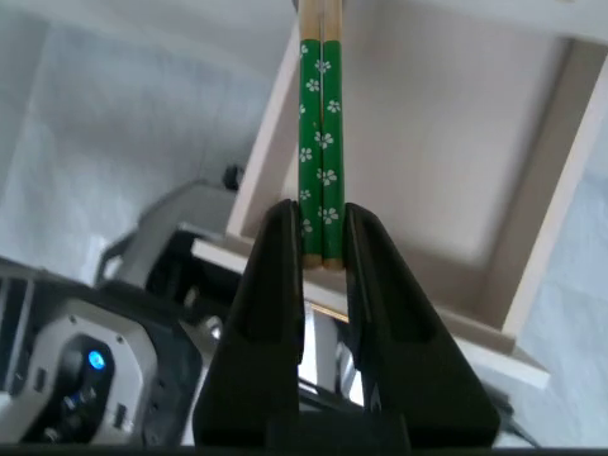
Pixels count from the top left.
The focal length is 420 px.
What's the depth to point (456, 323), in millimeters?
457
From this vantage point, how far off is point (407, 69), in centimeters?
61.1
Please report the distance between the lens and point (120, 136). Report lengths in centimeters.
111.0
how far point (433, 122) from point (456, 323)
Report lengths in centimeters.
30.1
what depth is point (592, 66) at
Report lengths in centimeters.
47.8
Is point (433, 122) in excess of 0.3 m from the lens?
Yes
